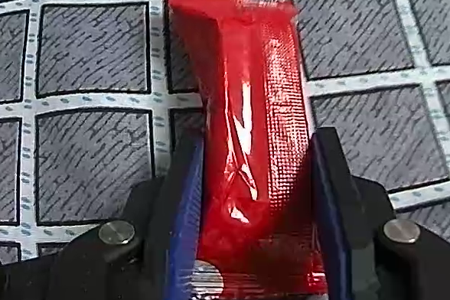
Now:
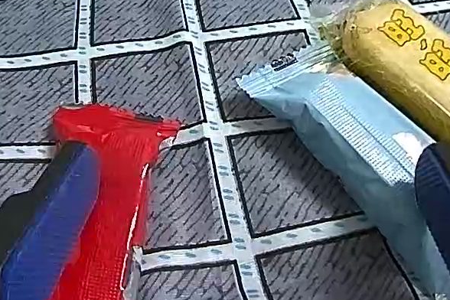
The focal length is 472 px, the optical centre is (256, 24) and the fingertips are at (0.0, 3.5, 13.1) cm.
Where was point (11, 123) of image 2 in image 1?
[76, 67]
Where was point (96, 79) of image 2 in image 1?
[169, 23]
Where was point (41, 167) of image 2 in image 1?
[113, 120]
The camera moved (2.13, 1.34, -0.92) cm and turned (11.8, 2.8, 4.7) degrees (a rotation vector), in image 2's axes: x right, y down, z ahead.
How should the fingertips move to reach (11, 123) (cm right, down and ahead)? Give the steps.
In image 1: (76, 67)
Lens distortion: too large to triangulate
Depth by eye ≈ 14.0 cm
Right of the camera ≈ -8.2 cm
Down from the camera ≈ 3.3 cm
Offset = (right, down, depth) - fingertips = (-8.2, 3.3, 14.0) - (0.0, 3.5, 13.1) = (-8.2, -0.2, 0.9) cm
Between the fingers? no
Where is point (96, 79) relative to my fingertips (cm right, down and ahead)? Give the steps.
In image 1: (169, 23)
Lens distortion: too large to triangulate
Depth by eye ≈ 15.5 cm
Right of the camera ≈ -5.5 cm
Down from the camera ≈ 1.9 cm
Offset = (right, down, depth) - fingertips = (-5.5, 1.9, 15.5) - (0.0, 3.5, 13.1) = (-5.5, -1.6, 2.4) cm
Between the fingers? no
